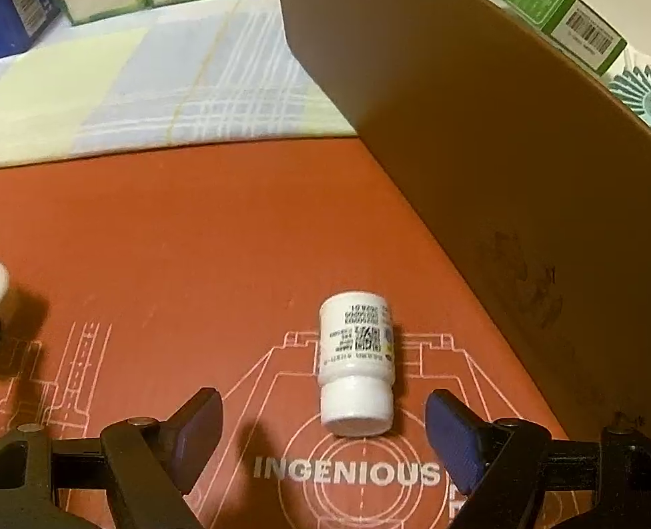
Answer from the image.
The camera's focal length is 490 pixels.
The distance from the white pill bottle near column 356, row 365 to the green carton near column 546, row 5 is 0.217 m.
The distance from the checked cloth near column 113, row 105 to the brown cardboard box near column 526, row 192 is 0.273 m.
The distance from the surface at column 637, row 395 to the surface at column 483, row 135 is 0.091 m.
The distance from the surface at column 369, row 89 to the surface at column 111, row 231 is 0.147 m.
